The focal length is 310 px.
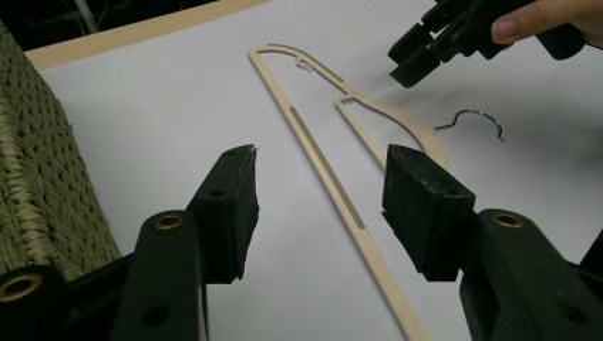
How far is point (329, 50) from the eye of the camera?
16.01 inches

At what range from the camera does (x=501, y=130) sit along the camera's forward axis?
326 millimetres

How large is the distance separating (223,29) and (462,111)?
328 mm

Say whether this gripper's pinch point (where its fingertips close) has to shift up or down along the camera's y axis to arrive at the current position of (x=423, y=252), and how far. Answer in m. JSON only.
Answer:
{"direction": "down", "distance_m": 0.027}

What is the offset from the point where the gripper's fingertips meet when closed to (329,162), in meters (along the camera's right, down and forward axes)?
(0.021, -0.003, 0.177)

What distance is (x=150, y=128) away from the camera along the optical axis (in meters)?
0.301

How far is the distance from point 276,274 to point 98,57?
0.346m

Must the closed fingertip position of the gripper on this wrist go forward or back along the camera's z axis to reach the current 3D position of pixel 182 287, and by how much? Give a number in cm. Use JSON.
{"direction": "back", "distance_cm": 5.2}

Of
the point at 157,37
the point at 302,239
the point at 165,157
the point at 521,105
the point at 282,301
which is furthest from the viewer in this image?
the point at 157,37

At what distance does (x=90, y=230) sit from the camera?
174 mm

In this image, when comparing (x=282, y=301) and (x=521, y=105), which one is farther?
(x=521, y=105)

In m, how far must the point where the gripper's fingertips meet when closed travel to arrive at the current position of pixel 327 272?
0.137

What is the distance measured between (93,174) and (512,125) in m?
0.416

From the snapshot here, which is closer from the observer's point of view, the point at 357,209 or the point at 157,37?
the point at 357,209

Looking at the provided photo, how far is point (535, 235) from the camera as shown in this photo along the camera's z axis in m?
0.068

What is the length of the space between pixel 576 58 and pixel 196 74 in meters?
0.517

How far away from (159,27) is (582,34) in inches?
19.40

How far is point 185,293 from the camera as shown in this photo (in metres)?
0.054

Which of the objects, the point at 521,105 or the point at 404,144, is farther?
the point at 521,105

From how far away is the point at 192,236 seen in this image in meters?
0.069

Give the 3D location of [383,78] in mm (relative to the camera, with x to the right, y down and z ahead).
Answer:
(99, -111, 373)

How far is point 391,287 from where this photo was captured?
8.46 inches

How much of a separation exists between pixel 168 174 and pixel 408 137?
0.231 meters

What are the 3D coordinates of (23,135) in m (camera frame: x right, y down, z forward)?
(-0.140, -0.018, 0.154)

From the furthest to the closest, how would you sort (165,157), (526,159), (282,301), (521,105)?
(521,105) > (526,159) > (165,157) > (282,301)

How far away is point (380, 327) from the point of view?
0.199 metres

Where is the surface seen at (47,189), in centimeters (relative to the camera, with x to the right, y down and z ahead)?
(-11.5, 0.9, 13.9)
